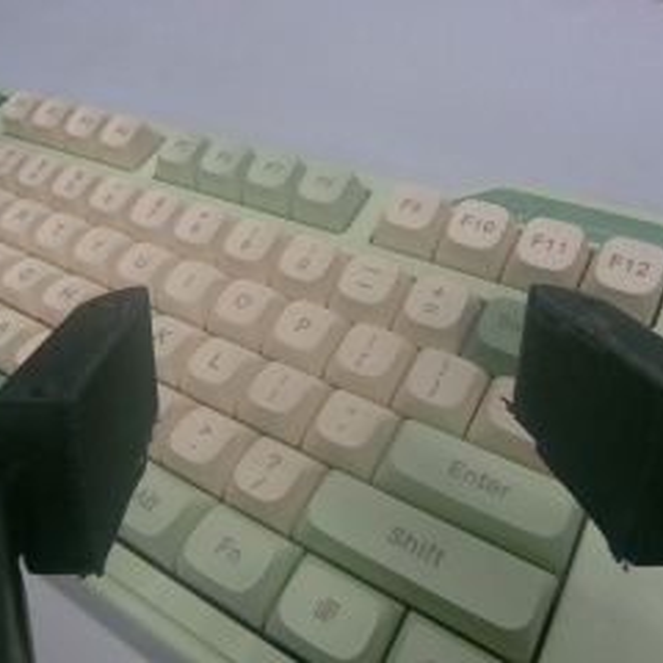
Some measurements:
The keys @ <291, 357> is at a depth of 15.3 centimeters.
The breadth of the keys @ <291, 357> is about 1.7 centimeters.
